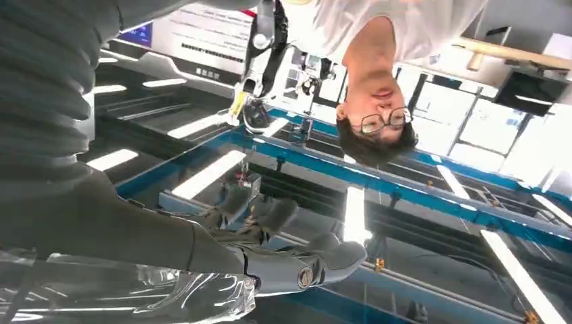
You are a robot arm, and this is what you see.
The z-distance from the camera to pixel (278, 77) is 197cm.
